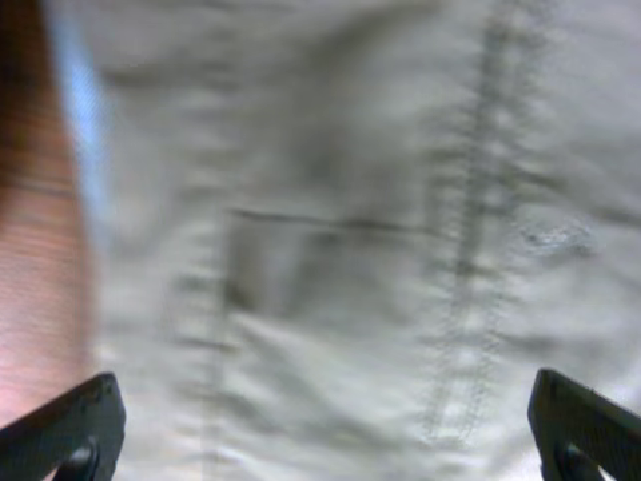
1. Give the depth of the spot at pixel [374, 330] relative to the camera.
About 16.2cm from the camera.
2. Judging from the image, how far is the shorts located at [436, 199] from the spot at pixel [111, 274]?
Approximately 11.4cm.
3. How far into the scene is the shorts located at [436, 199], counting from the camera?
15.3cm.
